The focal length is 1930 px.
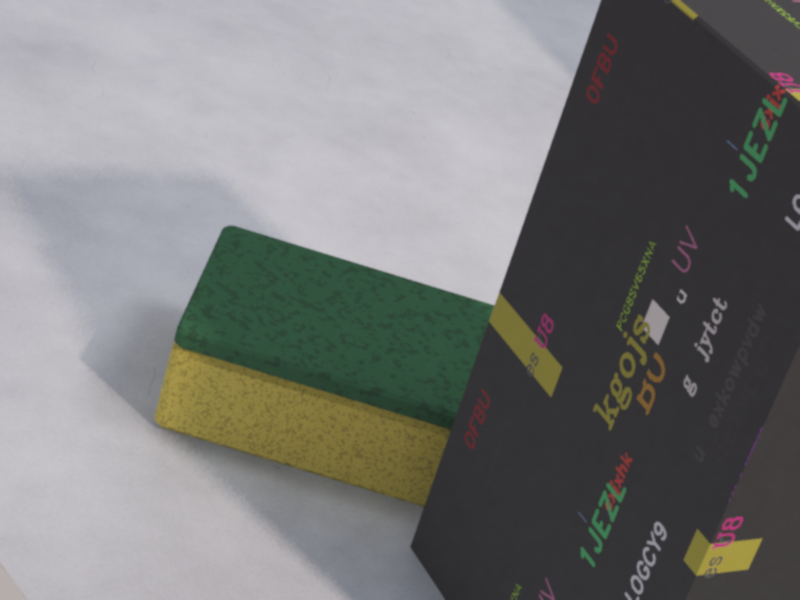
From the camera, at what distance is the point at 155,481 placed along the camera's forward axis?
531mm

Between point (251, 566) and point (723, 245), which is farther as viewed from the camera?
point (251, 566)

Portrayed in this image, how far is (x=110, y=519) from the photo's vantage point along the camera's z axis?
51.2cm

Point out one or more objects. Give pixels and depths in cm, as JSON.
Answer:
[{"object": "sponge", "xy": [321, 364], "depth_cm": 53.9}]

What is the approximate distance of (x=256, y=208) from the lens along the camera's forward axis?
679mm

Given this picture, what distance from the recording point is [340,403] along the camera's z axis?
54.0 cm

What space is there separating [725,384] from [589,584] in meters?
0.07

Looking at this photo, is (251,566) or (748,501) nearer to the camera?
(748,501)

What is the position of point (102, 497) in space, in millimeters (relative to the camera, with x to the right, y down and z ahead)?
(-80, 53, 519)

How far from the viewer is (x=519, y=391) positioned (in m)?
0.49

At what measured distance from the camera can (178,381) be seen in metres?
0.54

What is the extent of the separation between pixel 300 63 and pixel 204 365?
0.28 m

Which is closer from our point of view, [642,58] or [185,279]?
[642,58]

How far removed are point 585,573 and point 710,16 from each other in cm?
13.6

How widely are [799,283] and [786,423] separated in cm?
3.3

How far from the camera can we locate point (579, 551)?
0.47m

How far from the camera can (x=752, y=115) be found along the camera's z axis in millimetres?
408

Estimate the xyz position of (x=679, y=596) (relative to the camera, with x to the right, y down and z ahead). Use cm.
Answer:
(6.3, 6.7, 43.3)
